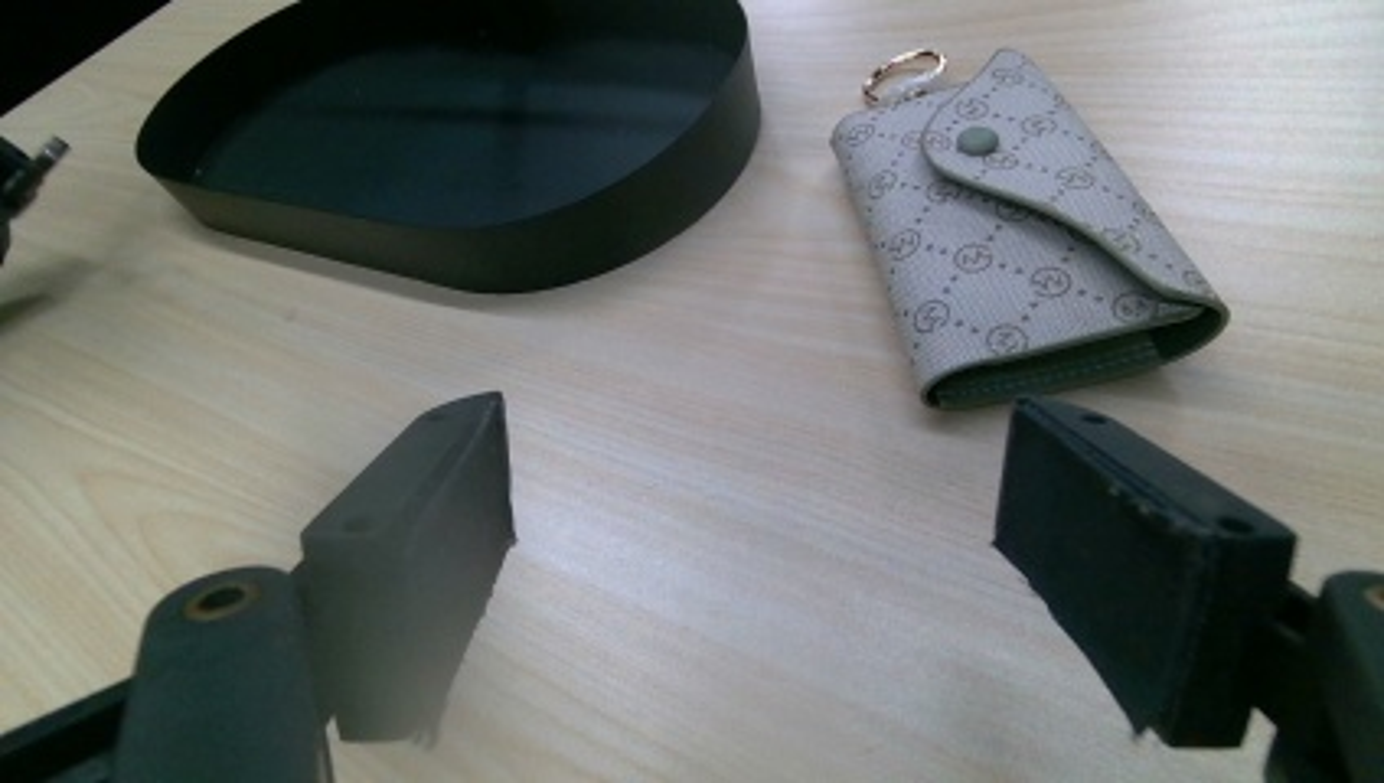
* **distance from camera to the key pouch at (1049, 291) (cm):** 15.9
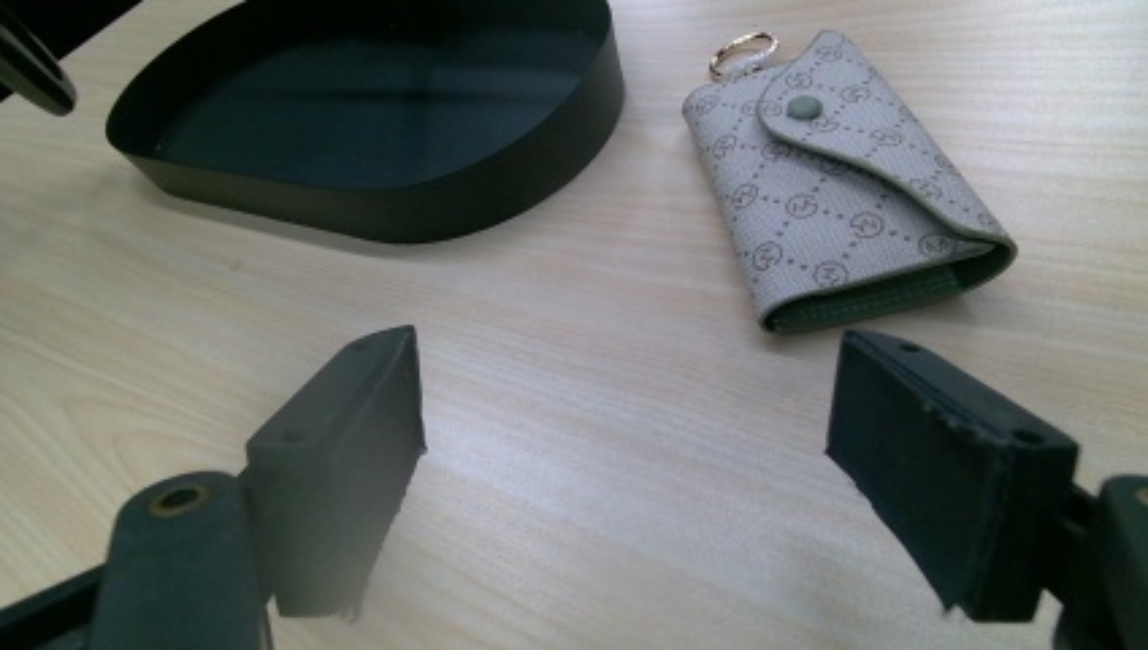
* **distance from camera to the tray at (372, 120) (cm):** 29.4
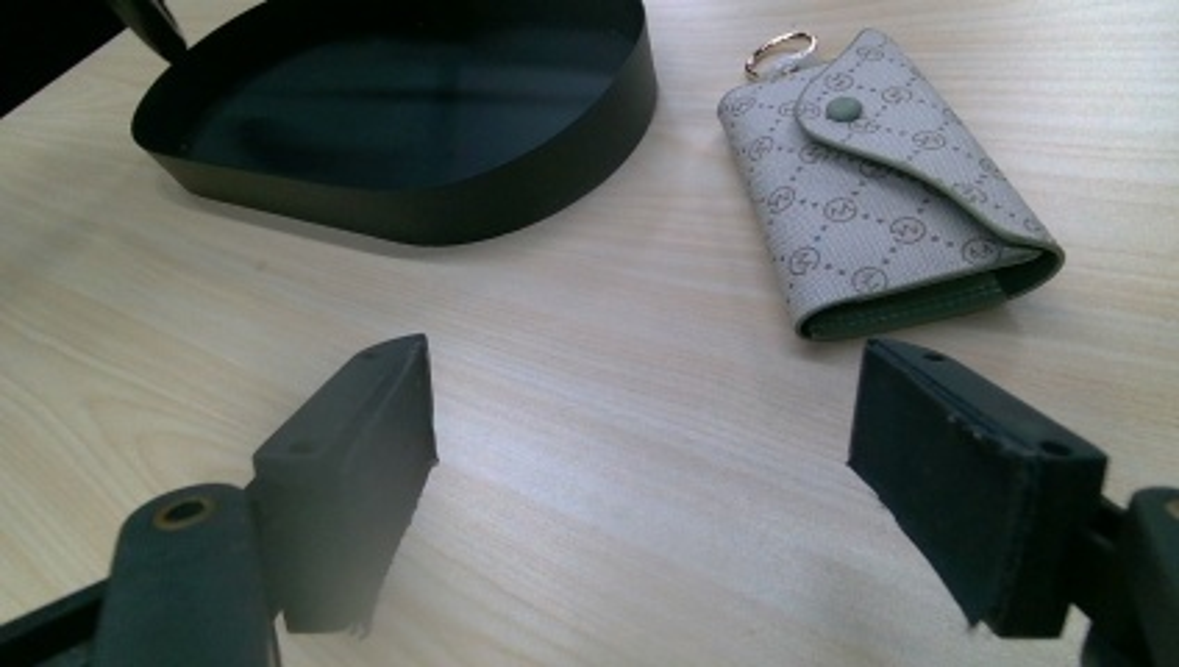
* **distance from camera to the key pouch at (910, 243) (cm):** 15.6
